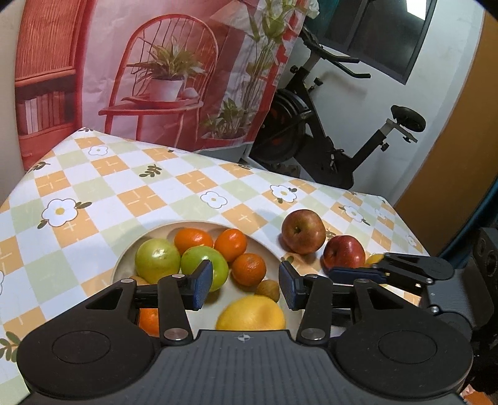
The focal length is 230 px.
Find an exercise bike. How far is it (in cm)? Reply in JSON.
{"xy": [282, 138], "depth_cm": 137.3}
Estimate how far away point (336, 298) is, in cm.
9.1
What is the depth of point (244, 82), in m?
0.991
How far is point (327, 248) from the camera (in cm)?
31.9
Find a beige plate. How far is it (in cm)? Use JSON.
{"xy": [204, 318], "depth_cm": 20.8}
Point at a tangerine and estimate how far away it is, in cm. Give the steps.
Position in the image: (230, 244)
Edge pixels: (221, 233), (241, 254)
Apparent size = sqrt((241 - 221)^2 + (254 - 233)^2) = 29 px
Physical size ≈ 3.3 cm
Distance = focal length * physical size / apparent size = 230 * 3.3 / 29 = 26.2 cm
